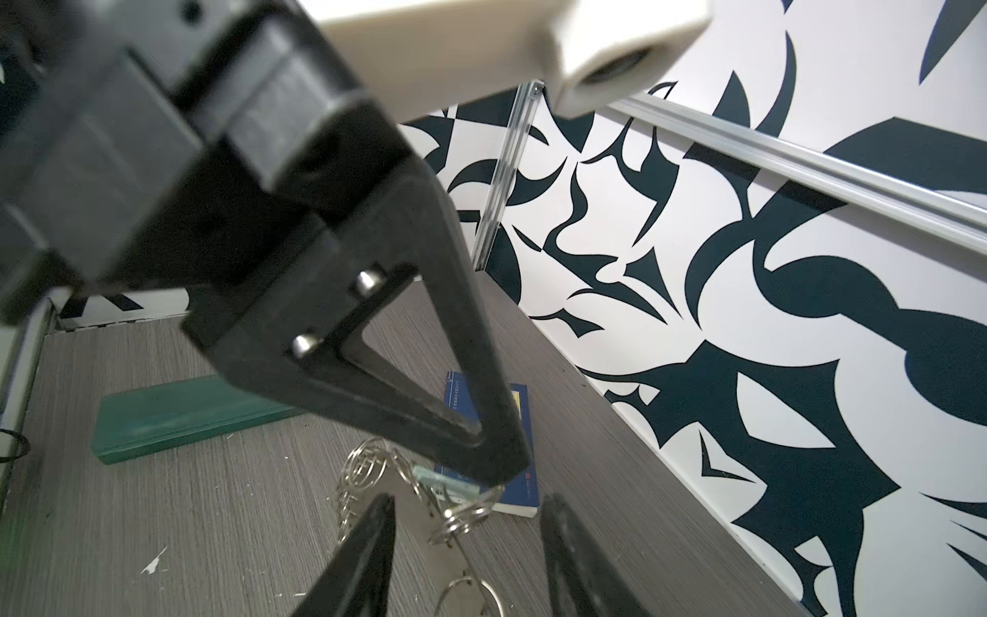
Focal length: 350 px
Query: If I poke the green case at pixel (149, 420) on its right side, will it slide toward the centre of the photo?
Result: No
Query: Which side of the green case at pixel (149, 420) would you tap to send it away from the middle of the picture, right or left?
Result: Right
